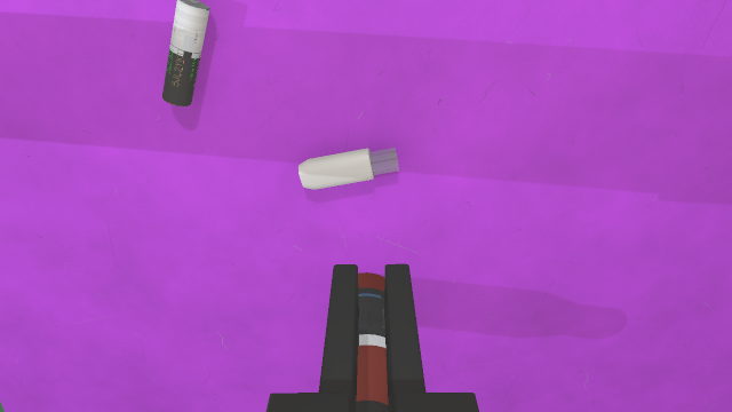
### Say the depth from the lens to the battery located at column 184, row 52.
0.21 metres.

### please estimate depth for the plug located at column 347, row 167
0.25 metres.

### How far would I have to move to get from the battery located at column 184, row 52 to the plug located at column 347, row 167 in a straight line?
0.10 metres.

